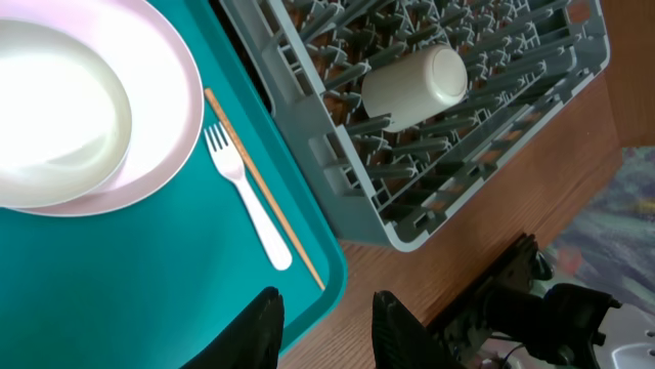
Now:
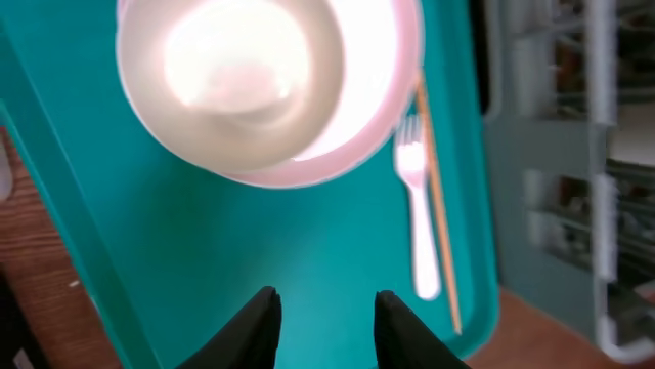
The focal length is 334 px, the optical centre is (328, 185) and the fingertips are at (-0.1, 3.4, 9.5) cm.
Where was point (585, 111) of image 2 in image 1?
[310, 86]
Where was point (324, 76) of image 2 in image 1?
[122, 112]
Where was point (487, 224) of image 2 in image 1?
[308, 193]
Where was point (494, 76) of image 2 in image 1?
[263, 82]
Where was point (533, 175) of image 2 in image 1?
[312, 142]
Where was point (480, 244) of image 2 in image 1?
[310, 211]
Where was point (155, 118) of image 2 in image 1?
out of view
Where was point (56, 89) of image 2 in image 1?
out of view
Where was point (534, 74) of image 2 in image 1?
[280, 73]
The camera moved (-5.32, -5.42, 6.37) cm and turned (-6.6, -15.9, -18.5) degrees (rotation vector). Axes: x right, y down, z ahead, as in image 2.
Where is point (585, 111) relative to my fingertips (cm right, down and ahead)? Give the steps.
Match in image 1: (310, 86)
Lens distortion: small
Corrected for the turn = (310, 86) rotated by (6.6, 15.9, 18.5) degrees = (446, 53)
Disparity in x = 446 − 585 = -139 px
Pixels from centre = 446 − 328 = 118 px
Depth = (focal length × move right − pixels from centre × move ahead) / disparity = (334 × (-5.32) − 118 × 6.37) / (-139) = (-1776.88 − 751.66) / (-139) = -2528.54 / (-139) = 18.2 cm
Right of the camera ≈ 14.2 cm
Down from the camera ≈ -4.1 cm
Offset = (right, down, depth) − fingertips = (14.2, -4.1, 18.2) − (-0.1, 3.4, 9.5) = (14.3, -7.5, 8.7) cm
If I closed now, would that point be between the fingertips? no
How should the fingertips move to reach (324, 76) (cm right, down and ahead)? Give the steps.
Match in image 1: (122, 112)
Lens distortion: small
Corrected for the turn = (122, 112) rotated by (6.6, 15.9, 18.5) degrees = (263, 37)
Disparity in x = 263 − 324 = -61 px
Pixels from centre = 263 − 328 = -65 px
Depth = (focal length × move right − pixels from centre × move ahead) / disparity = (334 × (-5.32) − (-65) × 6.37) / (-61) = (-1776.88 − (-414.05)) / (-61) = -1362.83 / (-61) = 22.3 cm
Right of the camera = (x − centre x) × depth / focal length = (324 − 328) × 22.3 / 334 = -0.3 cm
Down from the camera = (y − centre y) × depth / focal length = (76 − 185) × 22.3 / 334 = -7.3 cm
Offset = (right, down, depth) − fingertips = (-0.3, -7.3, 22.3) − (-0.1, 3.4, 9.5) = (-0.2, -10.7, 12.8) cm
If I closed now, would that point be between the fingertips? no
